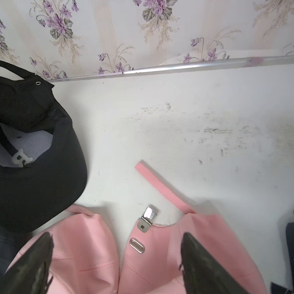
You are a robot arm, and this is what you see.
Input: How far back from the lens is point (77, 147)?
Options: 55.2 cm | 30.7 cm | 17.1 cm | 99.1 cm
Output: 30.7 cm
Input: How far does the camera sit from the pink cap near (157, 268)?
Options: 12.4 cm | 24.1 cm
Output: 24.1 cm
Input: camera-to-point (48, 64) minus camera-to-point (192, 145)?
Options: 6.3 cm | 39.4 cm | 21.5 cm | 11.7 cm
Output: 11.7 cm
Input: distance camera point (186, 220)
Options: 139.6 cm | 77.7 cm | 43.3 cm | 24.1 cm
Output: 24.1 cm
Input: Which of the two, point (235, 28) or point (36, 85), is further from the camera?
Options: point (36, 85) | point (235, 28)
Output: point (235, 28)
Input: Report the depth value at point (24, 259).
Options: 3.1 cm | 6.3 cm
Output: 6.3 cm
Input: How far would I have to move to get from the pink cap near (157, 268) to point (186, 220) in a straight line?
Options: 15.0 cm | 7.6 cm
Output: 7.6 cm
